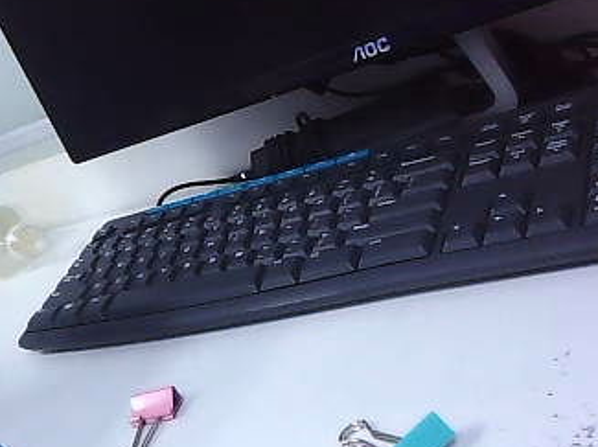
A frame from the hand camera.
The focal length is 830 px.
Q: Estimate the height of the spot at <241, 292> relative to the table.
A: 2 centimetres.
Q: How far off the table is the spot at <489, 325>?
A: 0 centimetres.
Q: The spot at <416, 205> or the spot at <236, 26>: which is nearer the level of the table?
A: The spot at <416, 205>.
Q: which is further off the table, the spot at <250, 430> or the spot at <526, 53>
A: The spot at <526, 53>.
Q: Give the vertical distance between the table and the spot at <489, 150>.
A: 3 centimetres.
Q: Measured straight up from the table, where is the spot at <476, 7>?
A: 9 centimetres.
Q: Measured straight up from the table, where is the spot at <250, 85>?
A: 9 centimetres.
